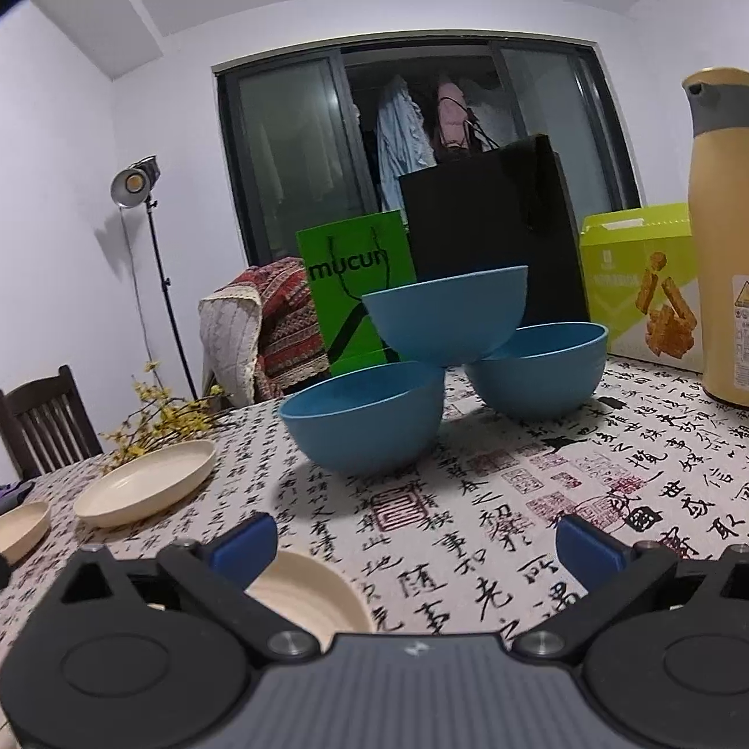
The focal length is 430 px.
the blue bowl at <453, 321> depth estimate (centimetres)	32.1
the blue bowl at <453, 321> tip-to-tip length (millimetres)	124
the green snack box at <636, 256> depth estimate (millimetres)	447
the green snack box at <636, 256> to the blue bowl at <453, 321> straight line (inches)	11.6
